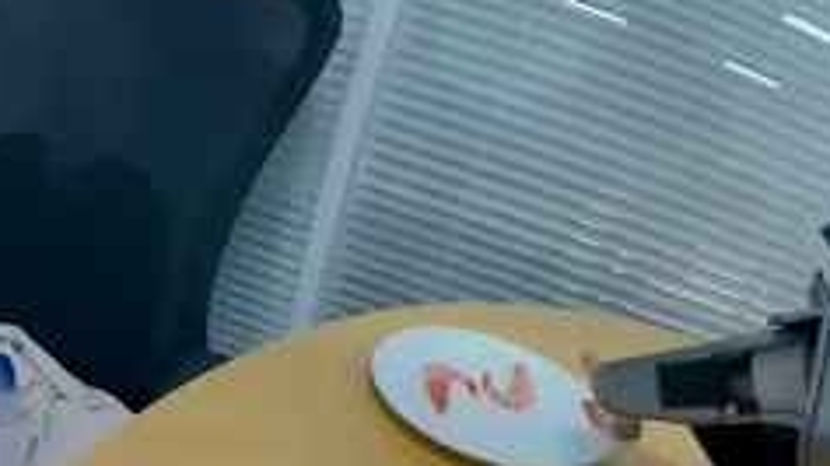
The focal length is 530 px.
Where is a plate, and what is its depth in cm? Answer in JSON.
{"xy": [460, 415], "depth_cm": 28.0}
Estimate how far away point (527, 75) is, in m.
0.649
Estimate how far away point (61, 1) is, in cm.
49.1
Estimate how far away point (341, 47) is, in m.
0.636
